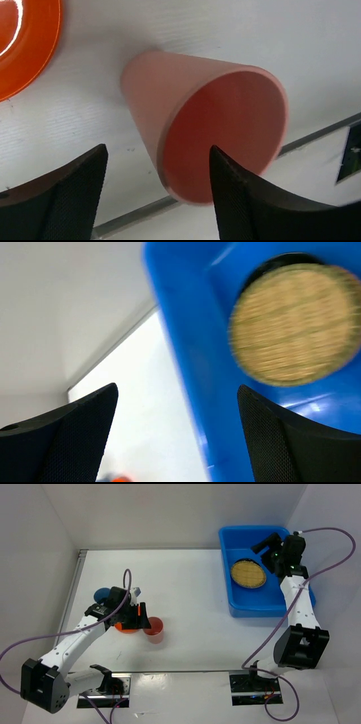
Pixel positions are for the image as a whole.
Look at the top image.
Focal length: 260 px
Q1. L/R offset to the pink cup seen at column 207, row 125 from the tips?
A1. Right by 3.8 cm

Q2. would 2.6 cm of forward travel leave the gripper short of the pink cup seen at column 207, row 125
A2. Yes

